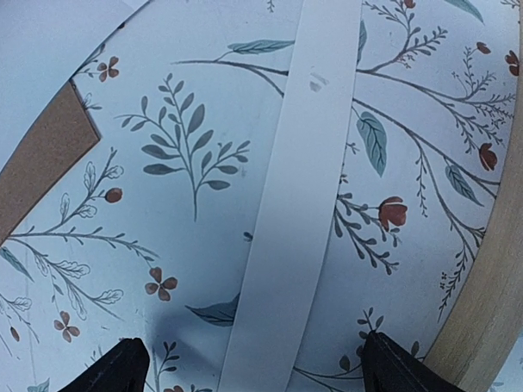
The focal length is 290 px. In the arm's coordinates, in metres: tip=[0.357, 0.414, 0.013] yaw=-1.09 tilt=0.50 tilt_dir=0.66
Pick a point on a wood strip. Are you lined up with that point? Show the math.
Wood strip: pixel (62, 135)
Where the gripper would land: (254, 349)
Offset right in the image ~ -0.081 m
Offset up in the image ~ 0.085 m
Image right, in the arm's axes = (cos(yaw), sin(yaw)) = (cos(-1.09), sin(-1.09)) = (0.462, -0.887)
Image up, in the arm's axes = (-sin(yaw), cos(yaw)) = (0.887, 0.462)
Move = offset right * image right + offset up * image up = -0.081 * (0.462, -0.887) + 0.085 * (0.887, 0.462) = (0.038, 0.111) m
New position = tip + move = (0.357, 0.414) + (0.038, 0.111) = (0.395, 0.525) m
Length of the move = sqrt(0.038**2 + 0.111**2) = 0.117 m
Lined up (within 0.02 m)? 0.117 >= 0.02, so no
